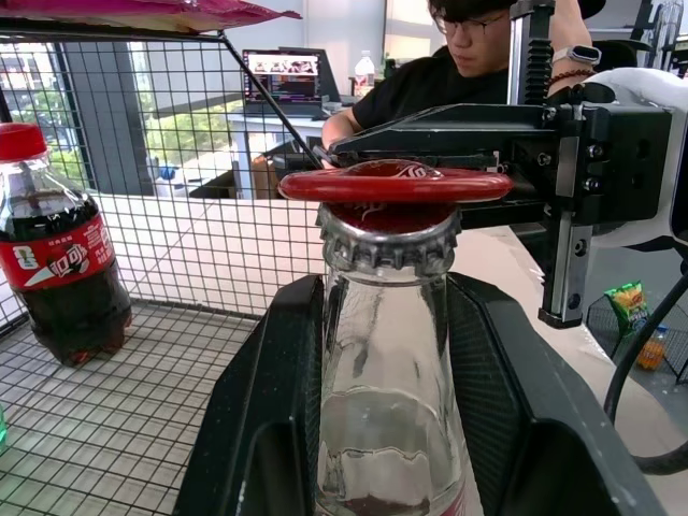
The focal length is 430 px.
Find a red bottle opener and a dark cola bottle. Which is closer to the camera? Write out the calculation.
Red bottle opener: pixel (397, 186), depth ≈ 7.5 cm
Dark cola bottle: pixel (57, 253), depth ≈ 24.6 cm
Compare the depths: 7.5 < 24.6
Closer to the camera: red bottle opener
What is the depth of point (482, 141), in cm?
12.6
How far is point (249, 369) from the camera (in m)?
0.07
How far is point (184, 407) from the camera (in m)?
0.26
